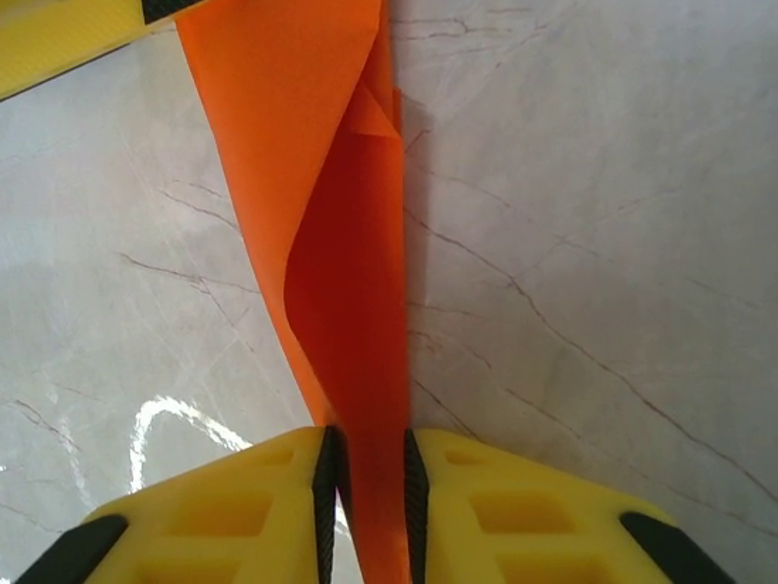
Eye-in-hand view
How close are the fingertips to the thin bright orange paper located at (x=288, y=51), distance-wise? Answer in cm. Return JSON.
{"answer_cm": 6.8}

